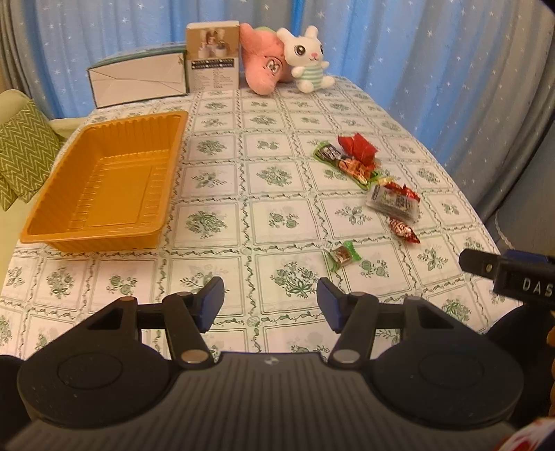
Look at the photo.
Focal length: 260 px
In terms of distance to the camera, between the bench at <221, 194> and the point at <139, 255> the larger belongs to the bench at <221, 194>.
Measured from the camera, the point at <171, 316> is 0.08 metres away.
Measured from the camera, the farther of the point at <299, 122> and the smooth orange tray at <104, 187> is the point at <299, 122>.
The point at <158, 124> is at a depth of 0.40 metres.
